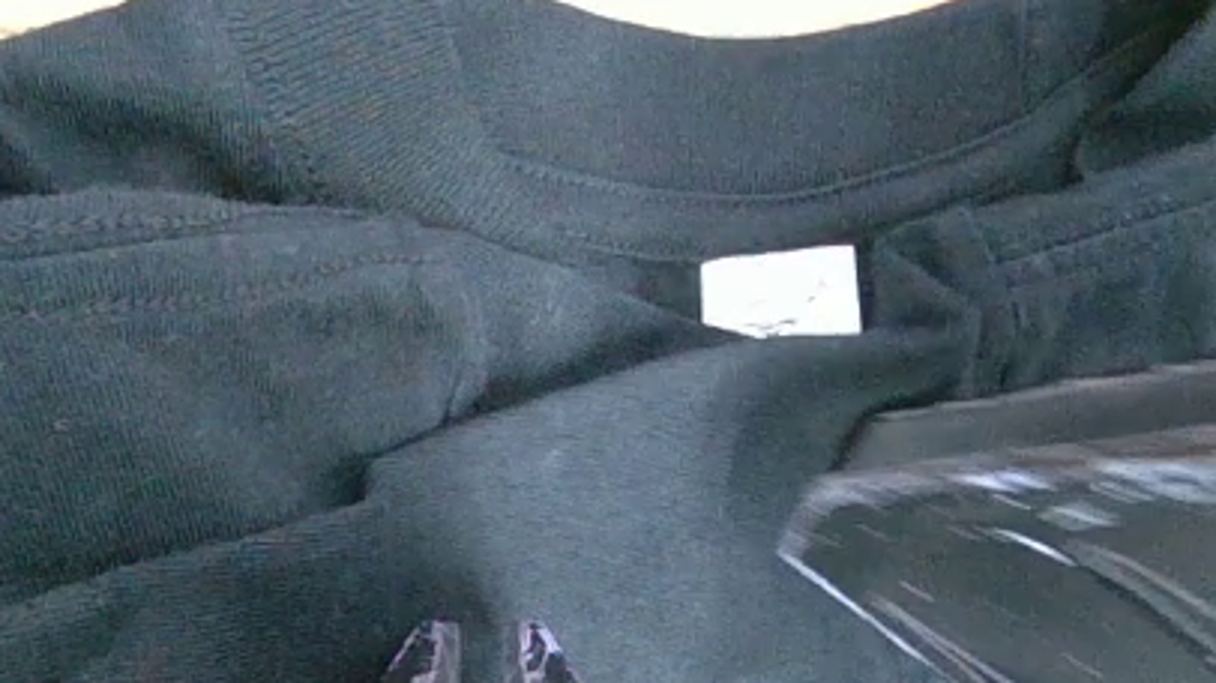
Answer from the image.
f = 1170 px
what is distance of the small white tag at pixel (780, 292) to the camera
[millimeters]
178 mm.
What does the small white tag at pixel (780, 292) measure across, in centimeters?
It measures about 1.2 cm.
